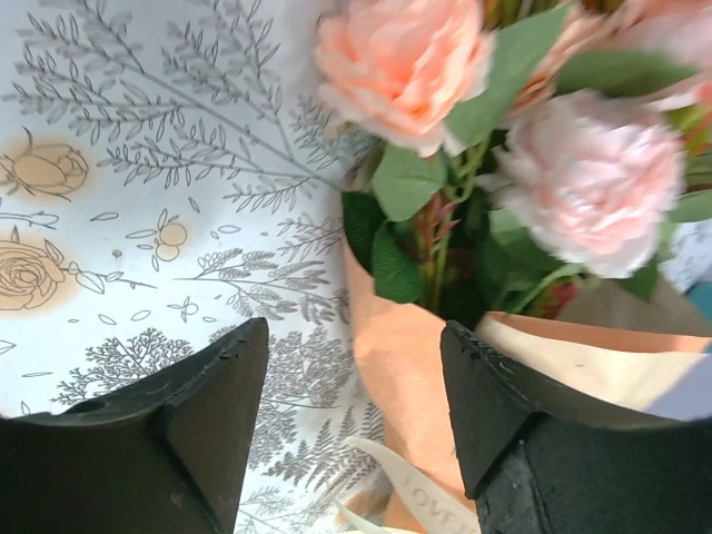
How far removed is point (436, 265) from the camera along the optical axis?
19.3 centimetres

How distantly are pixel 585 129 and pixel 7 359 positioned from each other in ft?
0.719

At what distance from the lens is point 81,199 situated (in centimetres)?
14.3

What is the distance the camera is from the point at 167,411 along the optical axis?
72mm

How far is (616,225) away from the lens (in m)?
0.152

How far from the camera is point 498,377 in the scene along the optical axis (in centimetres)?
9.2

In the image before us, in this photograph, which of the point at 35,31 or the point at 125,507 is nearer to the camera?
the point at 125,507

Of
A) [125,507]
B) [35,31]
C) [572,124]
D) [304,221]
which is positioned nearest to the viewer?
[125,507]

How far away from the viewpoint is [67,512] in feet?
0.172

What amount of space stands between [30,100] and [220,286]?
93mm

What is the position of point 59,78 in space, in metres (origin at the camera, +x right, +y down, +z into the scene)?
(-0.087, -0.056, 0.125)

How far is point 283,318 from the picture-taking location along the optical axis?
219 millimetres

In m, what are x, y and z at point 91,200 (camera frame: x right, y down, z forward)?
(-0.090, -0.024, 0.145)

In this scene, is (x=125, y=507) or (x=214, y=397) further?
(x=214, y=397)

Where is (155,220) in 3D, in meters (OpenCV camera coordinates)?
(-0.075, -0.019, 0.160)

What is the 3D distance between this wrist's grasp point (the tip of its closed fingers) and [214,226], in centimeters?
7.1

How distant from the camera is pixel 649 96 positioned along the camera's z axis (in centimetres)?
14.9

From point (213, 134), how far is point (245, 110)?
0.015 meters

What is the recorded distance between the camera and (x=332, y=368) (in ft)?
0.855

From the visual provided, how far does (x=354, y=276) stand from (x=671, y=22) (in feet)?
0.484

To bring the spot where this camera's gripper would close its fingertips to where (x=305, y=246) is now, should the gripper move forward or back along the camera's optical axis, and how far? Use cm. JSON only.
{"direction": "forward", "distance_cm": 5.5}

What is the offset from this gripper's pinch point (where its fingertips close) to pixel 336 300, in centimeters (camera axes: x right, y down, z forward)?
(-0.9, -0.3, 8.5)

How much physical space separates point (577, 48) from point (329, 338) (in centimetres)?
17.7

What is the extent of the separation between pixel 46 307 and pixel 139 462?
12.2 cm

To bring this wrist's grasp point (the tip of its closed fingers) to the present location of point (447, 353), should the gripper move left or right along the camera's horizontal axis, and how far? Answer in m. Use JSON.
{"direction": "right", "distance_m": 0.030}

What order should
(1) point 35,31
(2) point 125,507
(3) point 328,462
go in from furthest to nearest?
(3) point 328,462
(1) point 35,31
(2) point 125,507

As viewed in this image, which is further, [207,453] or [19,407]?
[19,407]
